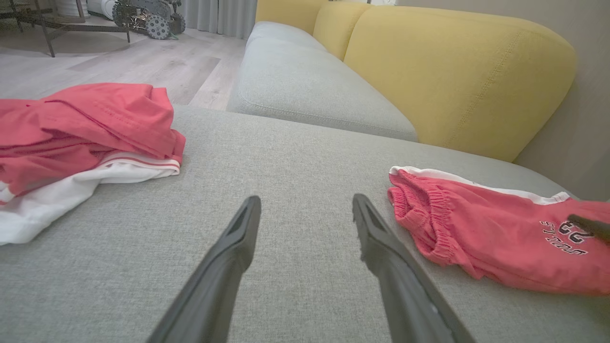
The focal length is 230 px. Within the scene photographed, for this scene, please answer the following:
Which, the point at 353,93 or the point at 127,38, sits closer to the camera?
the point at 353,93

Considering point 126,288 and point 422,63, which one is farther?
point 422,63

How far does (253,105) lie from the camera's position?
0.574 meters

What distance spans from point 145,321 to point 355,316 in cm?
14.4

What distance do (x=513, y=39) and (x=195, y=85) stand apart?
1547 mm

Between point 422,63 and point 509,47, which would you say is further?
point 422,63

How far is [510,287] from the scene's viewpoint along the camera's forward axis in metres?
0.228

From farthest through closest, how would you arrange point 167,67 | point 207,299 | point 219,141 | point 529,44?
point 167,67, point 529,44, point 219,141, point 207,299

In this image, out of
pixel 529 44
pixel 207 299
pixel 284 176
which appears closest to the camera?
pixel 207 299

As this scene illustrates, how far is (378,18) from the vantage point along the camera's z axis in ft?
3.730

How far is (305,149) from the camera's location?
34.3 cm

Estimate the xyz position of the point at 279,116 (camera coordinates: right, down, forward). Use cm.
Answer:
(-6.3, -16.5, 58.6)

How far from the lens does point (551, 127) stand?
65.8 centimetres

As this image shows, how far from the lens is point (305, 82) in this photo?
0.695 metres

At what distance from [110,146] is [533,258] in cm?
41.7

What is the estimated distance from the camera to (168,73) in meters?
1.525

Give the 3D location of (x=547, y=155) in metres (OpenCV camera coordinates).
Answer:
(0.723, -0.080, 0.663)

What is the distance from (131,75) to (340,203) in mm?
1681

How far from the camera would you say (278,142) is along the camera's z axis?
0.344 meters

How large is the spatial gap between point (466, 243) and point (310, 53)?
3.867 ft

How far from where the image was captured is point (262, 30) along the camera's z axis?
5.610 ft

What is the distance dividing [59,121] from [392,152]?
1.386 feet

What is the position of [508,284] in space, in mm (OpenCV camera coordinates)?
(201, 101, 221)
